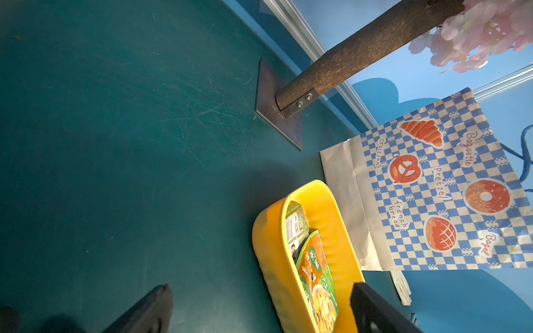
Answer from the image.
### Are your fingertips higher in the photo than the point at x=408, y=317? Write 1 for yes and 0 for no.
1.

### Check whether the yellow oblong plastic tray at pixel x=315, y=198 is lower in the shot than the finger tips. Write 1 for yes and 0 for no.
0.

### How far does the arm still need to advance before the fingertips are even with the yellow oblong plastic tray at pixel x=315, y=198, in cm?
The yellow oblong plastic tray at pixel x=315, y=198: 19.3 cm.

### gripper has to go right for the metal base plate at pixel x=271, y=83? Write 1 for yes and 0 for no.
1

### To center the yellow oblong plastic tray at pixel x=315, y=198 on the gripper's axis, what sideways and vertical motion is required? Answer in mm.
To center the yellow oblong plastic tray at pixel x=315, y=198 on the tool axis, the gripper moves 84 mm right and 76 mm down.

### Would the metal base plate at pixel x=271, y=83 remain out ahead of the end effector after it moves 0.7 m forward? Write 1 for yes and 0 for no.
0

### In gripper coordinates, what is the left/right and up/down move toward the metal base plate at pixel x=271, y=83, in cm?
The sideways and vertical offset from the gripper's axis to the metal base plate at pixel x=271, y=83 is 1.5 cm right and 7.7 cm up.

